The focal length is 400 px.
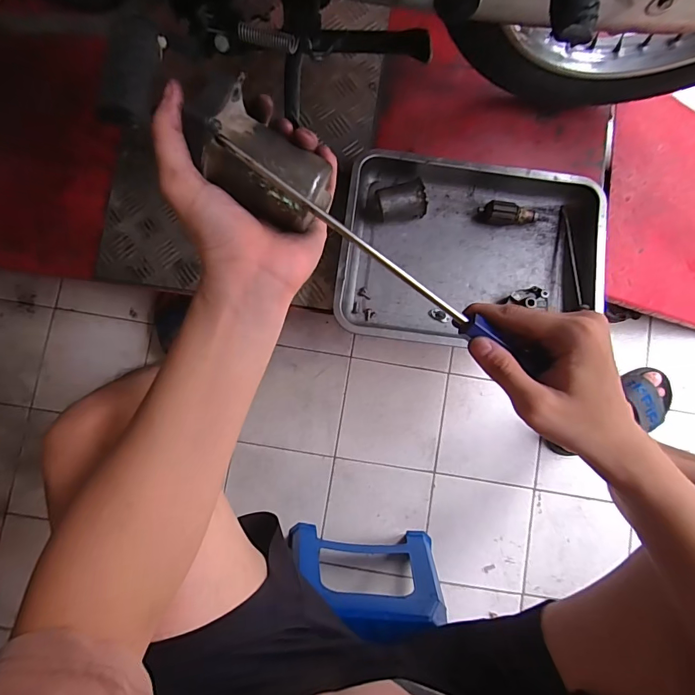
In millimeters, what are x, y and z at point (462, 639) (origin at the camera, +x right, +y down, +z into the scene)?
(130, 328, 451)

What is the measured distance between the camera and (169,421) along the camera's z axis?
0.239 meters

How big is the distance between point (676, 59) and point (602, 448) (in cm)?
62.3

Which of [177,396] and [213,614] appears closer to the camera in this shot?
[177,396]

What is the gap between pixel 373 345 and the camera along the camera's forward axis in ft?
2.698

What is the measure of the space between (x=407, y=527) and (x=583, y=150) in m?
0.739

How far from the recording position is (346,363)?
80.5 cm

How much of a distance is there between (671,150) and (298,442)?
0.874m

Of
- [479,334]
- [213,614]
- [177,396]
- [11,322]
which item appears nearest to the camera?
[177,396]

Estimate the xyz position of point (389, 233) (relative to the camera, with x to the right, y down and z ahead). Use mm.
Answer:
(66, -181, 638)

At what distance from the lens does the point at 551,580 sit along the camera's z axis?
782mm

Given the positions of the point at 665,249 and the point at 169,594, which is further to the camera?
the point at 665,249

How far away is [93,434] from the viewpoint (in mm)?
286

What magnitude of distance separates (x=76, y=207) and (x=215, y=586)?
609 mm

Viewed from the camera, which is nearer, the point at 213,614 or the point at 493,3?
the point at 213,614

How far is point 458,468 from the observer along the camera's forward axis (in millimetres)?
795

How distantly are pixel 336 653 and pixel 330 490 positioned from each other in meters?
0.385

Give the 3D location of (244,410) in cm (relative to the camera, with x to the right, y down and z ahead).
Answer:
(-6.8, 4.2, 26.5)

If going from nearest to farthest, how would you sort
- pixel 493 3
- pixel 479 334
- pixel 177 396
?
pixel 177 396 < pixel 479 334 < pixel 493 3

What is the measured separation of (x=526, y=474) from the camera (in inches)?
31.46

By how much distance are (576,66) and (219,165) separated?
1.899ft

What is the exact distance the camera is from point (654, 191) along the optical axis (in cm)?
70.4

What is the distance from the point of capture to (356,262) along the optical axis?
630 millimetres
